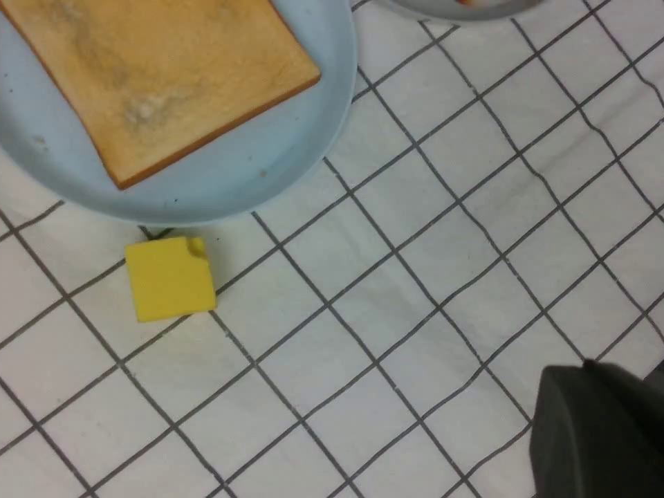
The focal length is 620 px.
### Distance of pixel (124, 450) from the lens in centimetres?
30.0 cm

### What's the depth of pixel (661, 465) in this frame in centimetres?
8.6 cm

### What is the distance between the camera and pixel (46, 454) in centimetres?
29.3 cm

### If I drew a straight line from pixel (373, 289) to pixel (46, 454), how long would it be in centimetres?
17.7 cm

